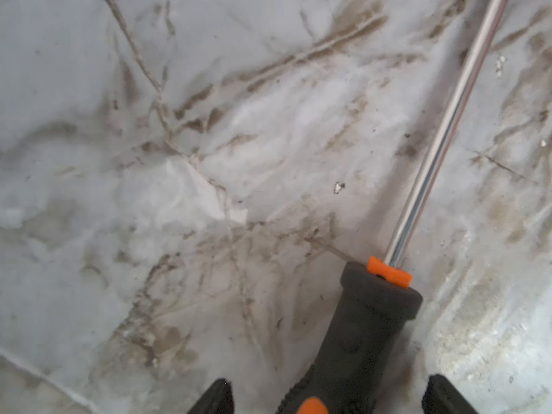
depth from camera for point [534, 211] Looks like 8.2 centimeters.
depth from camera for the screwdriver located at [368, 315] Looks like 7.7 centimeters.
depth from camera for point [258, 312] Looks like 10.5 centimeters.
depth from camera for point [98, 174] Looks like 11.6 centimeters.
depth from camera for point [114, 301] Looks like 11.7 centimeters.
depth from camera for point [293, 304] Looks like 10.2 centimeters.
